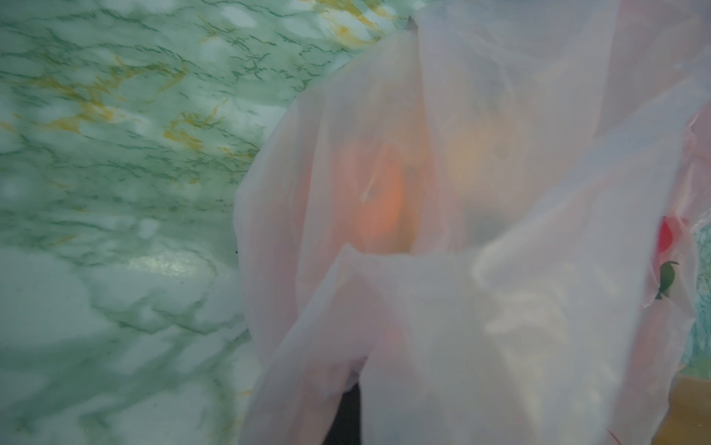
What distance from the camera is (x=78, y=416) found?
96 millimetres

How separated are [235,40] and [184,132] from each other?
60mm

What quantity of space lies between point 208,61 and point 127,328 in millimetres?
128

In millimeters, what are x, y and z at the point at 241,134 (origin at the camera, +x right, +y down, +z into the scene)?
(-72, -37, 138)

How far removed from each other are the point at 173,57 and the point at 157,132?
0.131ft

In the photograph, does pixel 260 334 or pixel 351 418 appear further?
pixel 260 334

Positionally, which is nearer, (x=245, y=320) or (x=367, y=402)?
(x=367, y=402)

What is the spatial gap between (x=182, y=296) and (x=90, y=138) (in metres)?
0.078

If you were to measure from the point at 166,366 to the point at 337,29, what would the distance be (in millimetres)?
205

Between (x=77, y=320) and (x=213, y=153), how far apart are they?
8.3cm

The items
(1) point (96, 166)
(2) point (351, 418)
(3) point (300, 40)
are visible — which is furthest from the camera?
(3) point (300, 40)

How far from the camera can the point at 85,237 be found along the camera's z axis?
0.346 feet

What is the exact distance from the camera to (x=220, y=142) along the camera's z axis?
13.3cm

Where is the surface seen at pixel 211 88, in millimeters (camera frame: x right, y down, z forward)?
(-88, -60, 135)

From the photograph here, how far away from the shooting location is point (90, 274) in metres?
0.104

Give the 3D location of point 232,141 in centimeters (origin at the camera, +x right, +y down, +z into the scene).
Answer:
(-7.6, -3.3, 13.5)

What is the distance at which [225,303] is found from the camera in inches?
4.78

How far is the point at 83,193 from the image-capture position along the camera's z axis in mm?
107

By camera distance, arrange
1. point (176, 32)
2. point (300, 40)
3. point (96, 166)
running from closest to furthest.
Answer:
point (96, 166)
point (176, 32)
point (300, 40)

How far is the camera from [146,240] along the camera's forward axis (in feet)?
0.372

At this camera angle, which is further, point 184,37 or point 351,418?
point 184,37

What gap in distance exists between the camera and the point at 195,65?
0.134m

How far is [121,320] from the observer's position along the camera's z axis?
0.105m
